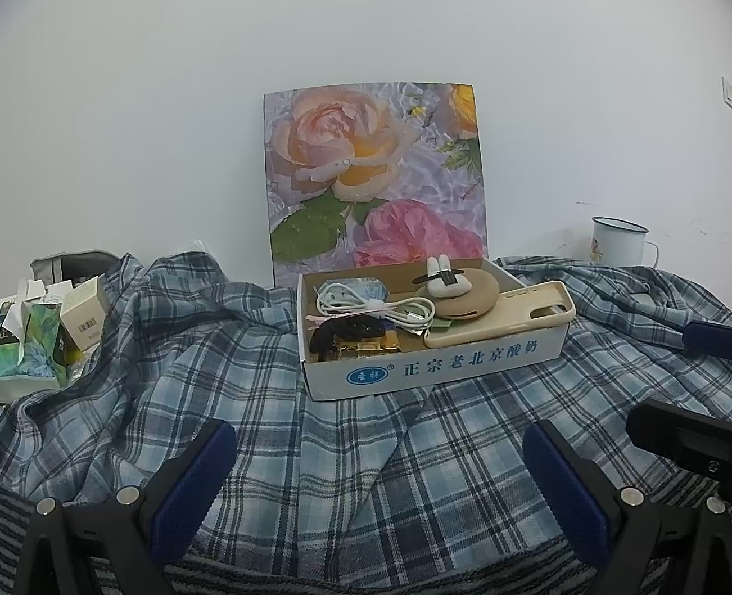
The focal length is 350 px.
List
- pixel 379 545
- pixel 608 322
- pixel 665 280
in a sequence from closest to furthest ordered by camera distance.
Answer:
pixel 379 545, pixel 608 322, pixel 665 280

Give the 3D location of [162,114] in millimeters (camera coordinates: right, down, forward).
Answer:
(-306, -280, 401)

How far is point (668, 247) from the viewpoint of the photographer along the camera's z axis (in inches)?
22.98

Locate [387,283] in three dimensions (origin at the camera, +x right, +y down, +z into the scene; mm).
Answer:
(26, -18, 423)

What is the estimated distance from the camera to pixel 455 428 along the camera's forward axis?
22.8 cm

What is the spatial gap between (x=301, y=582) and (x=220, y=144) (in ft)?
1.667

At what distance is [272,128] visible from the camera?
1.377ft

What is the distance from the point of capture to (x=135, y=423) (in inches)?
8.79

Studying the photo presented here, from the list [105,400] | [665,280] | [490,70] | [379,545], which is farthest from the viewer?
[490,70]

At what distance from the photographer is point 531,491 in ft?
0.546

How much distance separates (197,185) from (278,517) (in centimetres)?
45.6

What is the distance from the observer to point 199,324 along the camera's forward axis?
0.380m

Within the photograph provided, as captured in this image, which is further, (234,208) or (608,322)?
(234,208)

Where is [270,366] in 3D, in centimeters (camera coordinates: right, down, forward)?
(-9.0, 6.4, 31.2)

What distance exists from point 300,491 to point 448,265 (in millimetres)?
257

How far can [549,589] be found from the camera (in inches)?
3.79

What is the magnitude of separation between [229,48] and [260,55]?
52mm

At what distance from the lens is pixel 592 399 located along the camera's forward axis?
0.230 m

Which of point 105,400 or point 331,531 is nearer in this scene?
point 331,531

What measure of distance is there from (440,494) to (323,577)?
86 millimetres

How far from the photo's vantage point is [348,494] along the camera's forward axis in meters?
0.169

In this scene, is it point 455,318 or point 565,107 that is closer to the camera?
point 455,318

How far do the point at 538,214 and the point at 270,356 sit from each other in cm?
48.6
